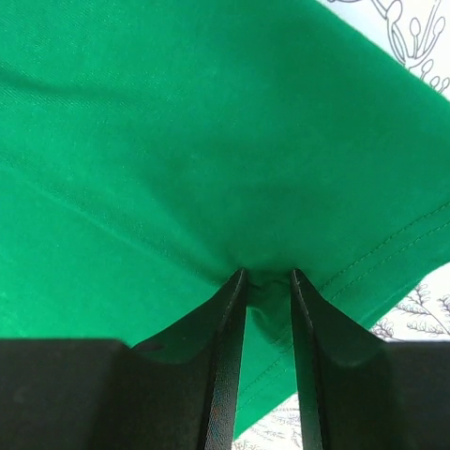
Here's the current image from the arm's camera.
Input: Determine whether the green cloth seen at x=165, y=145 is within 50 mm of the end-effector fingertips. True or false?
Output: False.
